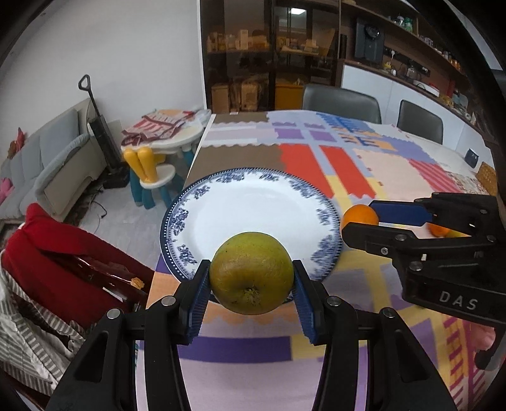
If this image were mirrored left-to-right, would the round green-brown pear then be to the right or left of the small orange at (360, 213)?
=> Right.
If you cut the photo vertically between the round green-brown pear and the small orange at (360, 213), would the small orange at (360, 213) be on the left-hand piece?
=> No.
